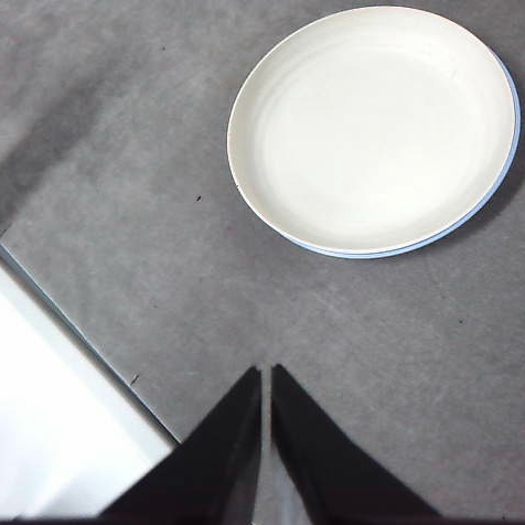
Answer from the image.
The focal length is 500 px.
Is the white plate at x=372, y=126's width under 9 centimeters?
No
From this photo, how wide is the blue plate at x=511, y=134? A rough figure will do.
20 centimeters
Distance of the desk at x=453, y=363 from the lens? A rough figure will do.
32 centimeters
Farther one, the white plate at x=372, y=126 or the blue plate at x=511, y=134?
The white plate
